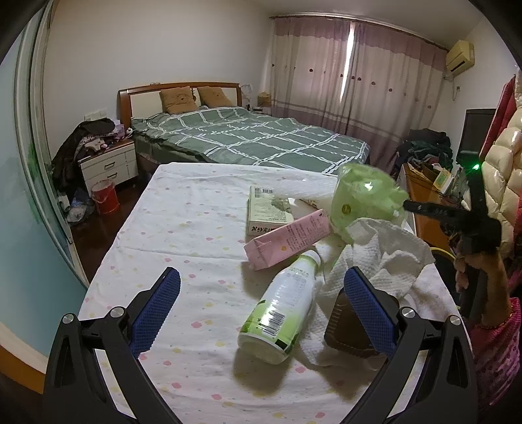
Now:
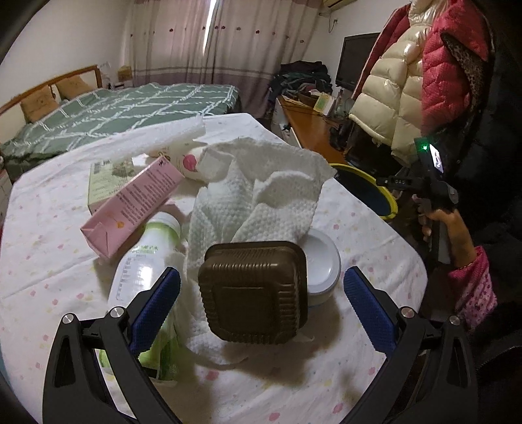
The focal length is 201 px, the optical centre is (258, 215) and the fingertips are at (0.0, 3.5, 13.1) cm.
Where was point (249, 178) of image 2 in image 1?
[381, 249]
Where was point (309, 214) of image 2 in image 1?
[409, 285]
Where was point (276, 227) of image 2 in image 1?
[388, 286]
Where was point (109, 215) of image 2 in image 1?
[278, 239]
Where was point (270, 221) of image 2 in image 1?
[386, 282]
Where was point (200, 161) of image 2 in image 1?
[351, 226]
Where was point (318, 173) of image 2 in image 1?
[423, 258]
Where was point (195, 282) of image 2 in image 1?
[318, 305]
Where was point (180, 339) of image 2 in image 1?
[300, 336]
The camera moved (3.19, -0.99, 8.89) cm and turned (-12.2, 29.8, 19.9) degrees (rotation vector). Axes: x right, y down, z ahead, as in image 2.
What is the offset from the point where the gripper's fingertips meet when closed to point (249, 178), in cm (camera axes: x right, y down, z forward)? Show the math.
In image 1: (381, 249)
Lens distortion: too large to triangulate
Estimated depth ~ 16.3 cm
Right of the camera = (x - centre x) * depth / focal length = (249 - 258) * 16.3 / 201 = -0.7 cm
Down from the camera = (y - centre y) * depth / focal length = (178 - 215) * 16.3 / 201 = -3.0 cm
Offset = (right, down, depth) - fingertips = (-0.7, -3.0, 16.3) - (0.0, 3.5, 13.1) = (-0.7, -6.5, 3.2) cm
If I closed now, would that point be between the fingertips? no
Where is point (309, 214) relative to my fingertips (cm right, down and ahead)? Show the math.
In image 1: (409, 285)
Lens distortion: too large to triangulate
Estimated depth ~ 16.0 cm
Right of the camera = (x - centre x) * depth / focal length = (309 - 258) * 16.0 / 201 = 4.1 cm
Down from the camera = (y - centre y) * depth / focal length = (214 - 215) * 16.0 / 201 = -0.1 cm
Offset = (right, down, depth) - fingertips = (4.1, -0.1, 16.0) - (0.0, 3.5, 13.1) = (4.1, -3.6, 2.9) cm
If I closed now, would that point be between the fingertips? no
